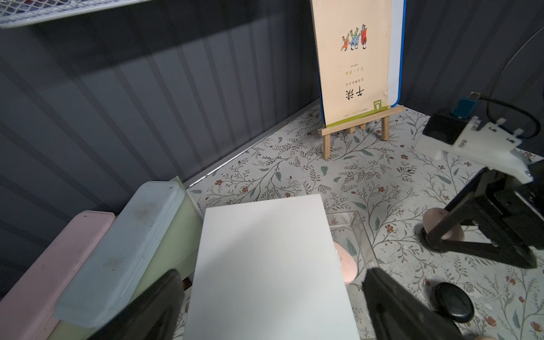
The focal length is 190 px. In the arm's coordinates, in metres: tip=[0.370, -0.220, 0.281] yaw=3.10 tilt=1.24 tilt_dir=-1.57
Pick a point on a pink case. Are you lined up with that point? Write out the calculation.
Pink case: at (48, 282)
Where the gripper would land if it went straight down: (289, 319)
Offset right in the picture ≈ -0.327 m
Offset up in the picture ≈ 0.047 m
Picture right, in the arm's axes = (cos(yaw), sin(yaw)) = (cos(3.10), sin(3.10)) = (-0.999, 0.042)
Picture up, in the arm's axes = (-sin(yaw), cos(yaw)) = (-0.042, -0.999)
Move = offset right × picture right + offset up × picture up = -0.327 × (-0.999, 0.042) + 0.047 × (-0.042, -0.999) = (0.325, -0.061) m
Goal = tip + move = (0.370, -0.220) + (0.325, -0.061) = (0.695, -0.281) m
Distance to move = √(0.325² + (-0.061)²) = 0.331 m
Lined up (within 0.02 m)? 0.331 ≥ 0.02, so no
